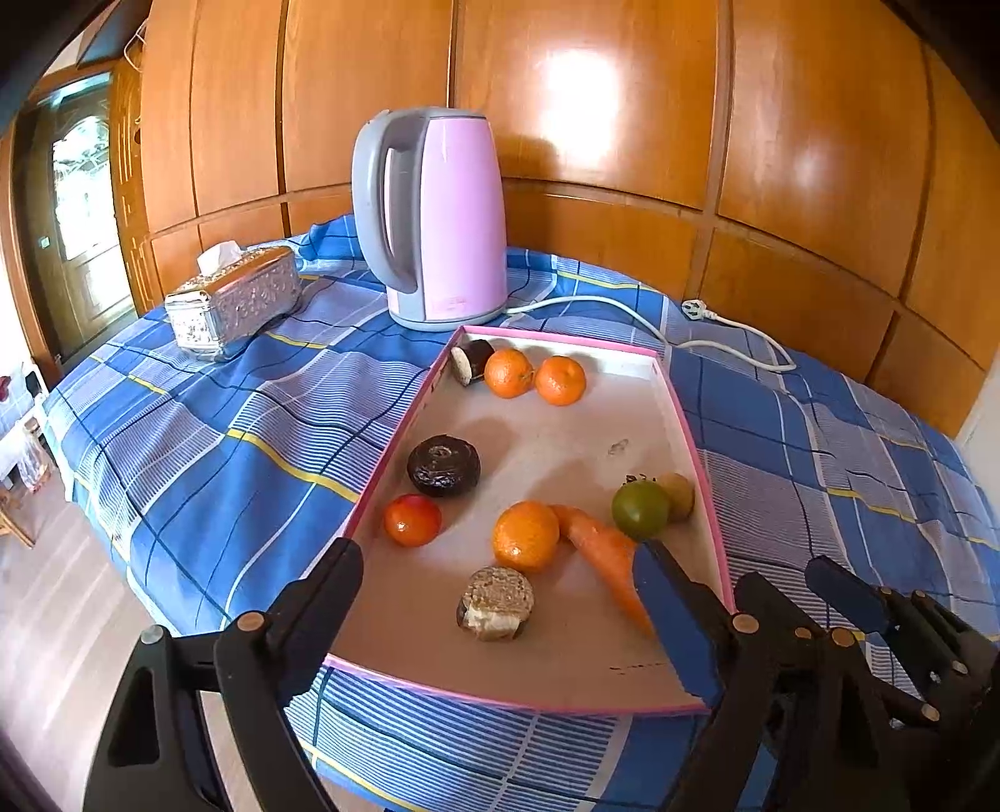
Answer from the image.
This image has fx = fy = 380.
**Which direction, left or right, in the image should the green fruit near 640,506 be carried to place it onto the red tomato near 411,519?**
left

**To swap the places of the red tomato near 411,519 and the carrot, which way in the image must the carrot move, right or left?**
left

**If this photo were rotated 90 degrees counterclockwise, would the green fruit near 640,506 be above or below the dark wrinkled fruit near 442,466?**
above

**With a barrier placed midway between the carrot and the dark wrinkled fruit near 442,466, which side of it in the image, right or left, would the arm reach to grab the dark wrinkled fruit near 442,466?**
left

